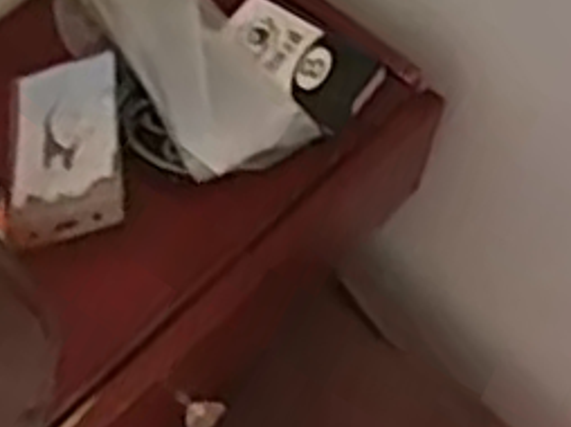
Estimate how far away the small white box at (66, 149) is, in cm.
70.2
